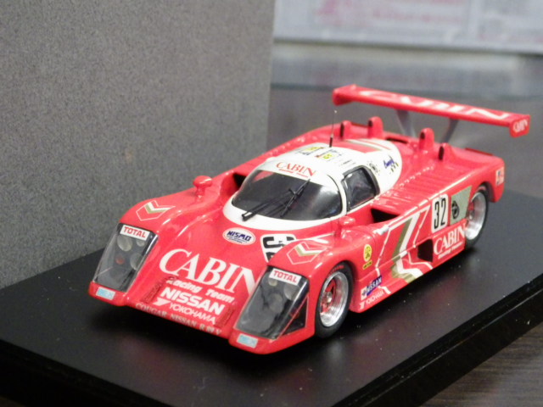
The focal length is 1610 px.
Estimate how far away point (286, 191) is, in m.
0.32
